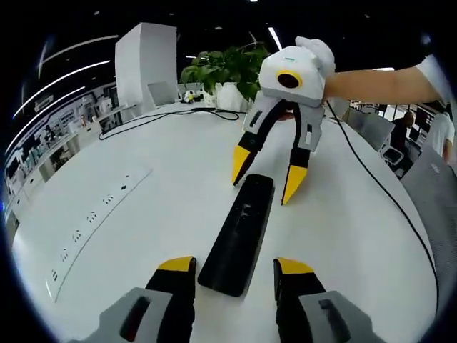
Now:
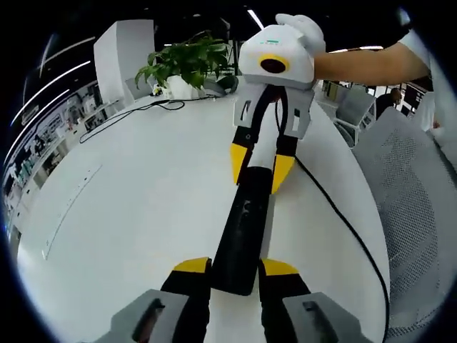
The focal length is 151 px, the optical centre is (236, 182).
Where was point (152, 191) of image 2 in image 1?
[275, 220]
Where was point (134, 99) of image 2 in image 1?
[155, 106]
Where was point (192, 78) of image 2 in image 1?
[248, 89]
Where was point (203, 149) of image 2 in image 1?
hidden
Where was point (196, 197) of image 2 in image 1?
[332, 227]
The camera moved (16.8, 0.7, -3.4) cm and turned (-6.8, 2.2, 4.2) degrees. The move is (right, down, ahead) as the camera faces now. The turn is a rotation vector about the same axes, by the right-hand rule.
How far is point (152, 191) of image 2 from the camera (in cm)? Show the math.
Match in image 1: (275, 220)
Lens distortion: too large to triangulate
Depth by eye ≈ 20.3 cm
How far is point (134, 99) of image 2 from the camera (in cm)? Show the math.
Match in image 1: (155, 106)
Lens distortion: too large to triangulate
Depth by eye ≈ 143.7 cm
